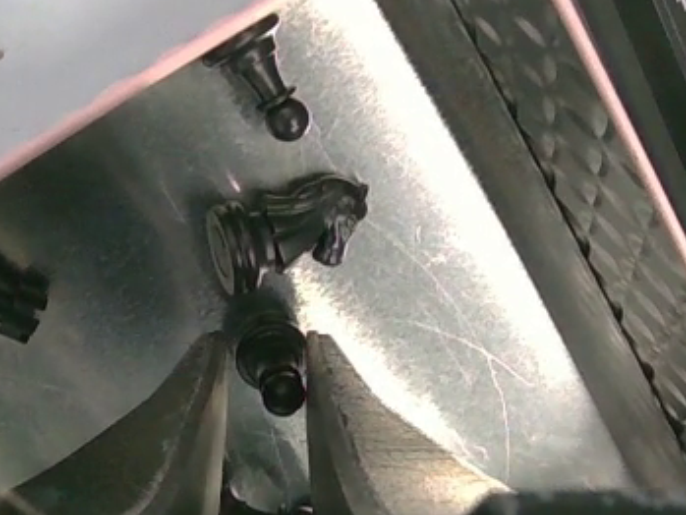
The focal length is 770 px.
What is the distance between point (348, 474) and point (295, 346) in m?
0.076

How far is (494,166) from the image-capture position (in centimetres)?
16.0

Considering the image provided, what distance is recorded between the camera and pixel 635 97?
0.157 metres

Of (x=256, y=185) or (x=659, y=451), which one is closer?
(x=256, y=185)

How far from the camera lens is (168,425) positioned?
0.307ft

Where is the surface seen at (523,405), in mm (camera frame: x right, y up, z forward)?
(40, -33, 178)

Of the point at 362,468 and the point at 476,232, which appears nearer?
the point at 362,468

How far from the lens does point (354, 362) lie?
168mm

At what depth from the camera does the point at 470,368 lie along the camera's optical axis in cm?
17.3

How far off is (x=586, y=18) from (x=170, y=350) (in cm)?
10.7

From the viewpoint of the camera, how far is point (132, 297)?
15.5cm

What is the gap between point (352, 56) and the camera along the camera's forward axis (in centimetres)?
14.8

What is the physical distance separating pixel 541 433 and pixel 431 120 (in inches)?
3.05

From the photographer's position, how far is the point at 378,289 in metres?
0.164

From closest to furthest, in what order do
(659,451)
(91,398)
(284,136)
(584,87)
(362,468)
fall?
(362,468)
(584,87)
(284,136)
(91,398)
(659,451)

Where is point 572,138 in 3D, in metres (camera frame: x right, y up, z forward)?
(0.039, 0.021, 0.136)

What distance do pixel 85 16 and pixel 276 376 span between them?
78 mm

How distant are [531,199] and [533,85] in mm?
33

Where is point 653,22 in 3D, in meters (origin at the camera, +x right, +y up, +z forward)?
(0.057, 0.044, 0.147)

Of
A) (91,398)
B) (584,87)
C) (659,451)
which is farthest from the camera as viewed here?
(659,451)

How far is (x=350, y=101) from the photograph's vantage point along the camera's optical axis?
0.496 ft

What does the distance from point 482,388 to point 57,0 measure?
0.120 meters
